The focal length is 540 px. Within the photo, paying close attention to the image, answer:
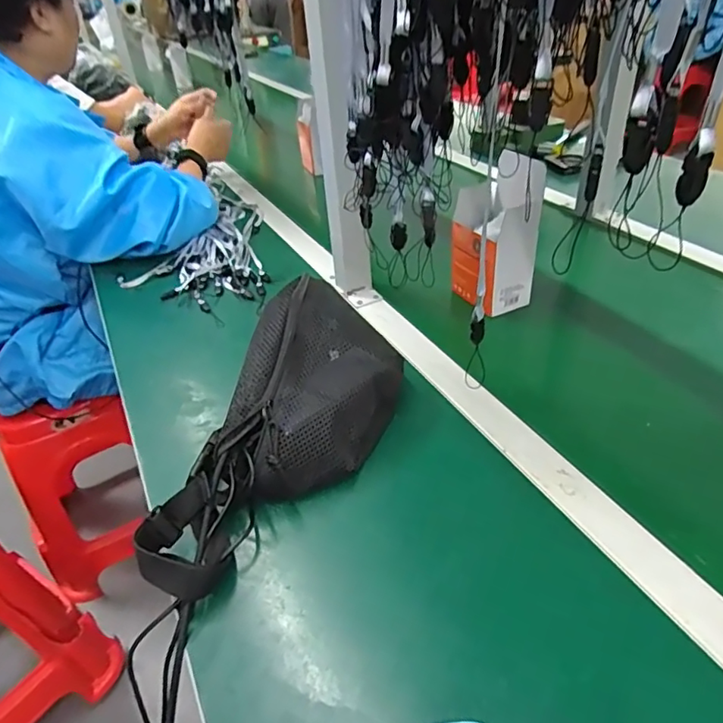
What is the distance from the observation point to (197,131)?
1009 millimetres

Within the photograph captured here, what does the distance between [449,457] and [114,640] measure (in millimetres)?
998

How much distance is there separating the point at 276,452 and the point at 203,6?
0.588 metres

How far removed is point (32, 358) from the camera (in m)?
0.903

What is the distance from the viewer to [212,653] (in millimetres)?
372

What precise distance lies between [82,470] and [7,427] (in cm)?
46.6

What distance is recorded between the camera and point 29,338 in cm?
90.8

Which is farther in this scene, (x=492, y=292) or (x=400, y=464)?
(x=492, y=292)

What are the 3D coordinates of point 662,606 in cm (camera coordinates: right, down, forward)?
(20.3, 16.5, 36.5)

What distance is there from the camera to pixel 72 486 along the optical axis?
1.433 meters

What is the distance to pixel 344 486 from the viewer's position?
1.550 feet

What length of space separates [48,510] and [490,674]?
1075mm

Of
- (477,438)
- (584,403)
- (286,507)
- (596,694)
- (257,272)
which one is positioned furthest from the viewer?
(584,403)

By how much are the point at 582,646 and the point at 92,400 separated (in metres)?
0.949

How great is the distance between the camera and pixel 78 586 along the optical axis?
1.193 m

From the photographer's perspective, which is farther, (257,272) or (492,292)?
(257,272)

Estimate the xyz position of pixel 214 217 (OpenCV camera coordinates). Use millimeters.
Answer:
(-246, -240, 903)

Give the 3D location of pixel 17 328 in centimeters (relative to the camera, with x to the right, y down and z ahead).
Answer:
(-57.9, -5.5, 91.0)

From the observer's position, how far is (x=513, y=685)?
1.121ft

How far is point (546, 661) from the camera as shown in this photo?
35.0 cm

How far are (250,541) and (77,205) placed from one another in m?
0.597

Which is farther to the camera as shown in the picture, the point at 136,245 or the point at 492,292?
the point at 136,245

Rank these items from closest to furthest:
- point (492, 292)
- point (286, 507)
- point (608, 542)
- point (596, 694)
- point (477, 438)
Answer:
point (596, 694) < point (608, 542) < point (286, 507) < point (477, 438) < point (492, 292)
